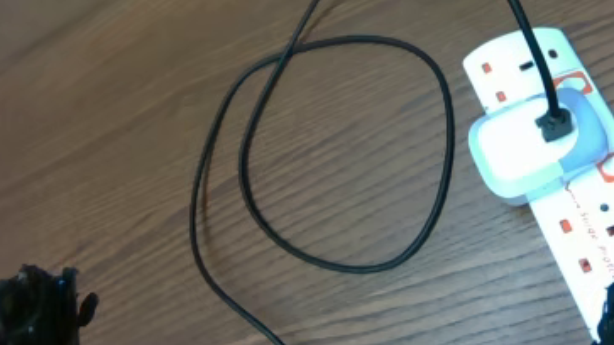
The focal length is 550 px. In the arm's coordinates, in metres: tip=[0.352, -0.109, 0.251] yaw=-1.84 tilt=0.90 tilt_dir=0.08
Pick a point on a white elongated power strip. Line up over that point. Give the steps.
White elongated power strip: at (608, 213)
Where the gripper would land: (517, 321)
Gap right in the picture ≈ 0.056 m
Gap up in the picture ≈ 0.054 m
Picture right, in the arm's axes = (cos(yaw), sin(yaw)) = (cos(-1.84), sin(-1.84)) = (-0.266, -0.964)
Picture up, in the arm's axes = (-sin(yaw), cos(yaw)) = (0.964, -0.266)
Move = gap right × picture right + gap up × picture up = 0.056 × (-0.266, -0.964) + 0.054 × (0.964, -0.266) = (0.037, -0.068) m
New position = tip + move = (0.352, -0.109) + (0.037, -0.068) = (0.389, -0.177) m
Distance to move = √(0.037² + (-0.068)²) = 0.077 m
Lined up already (within 0.02 m)? 0.077 ≥ 0.02, so no
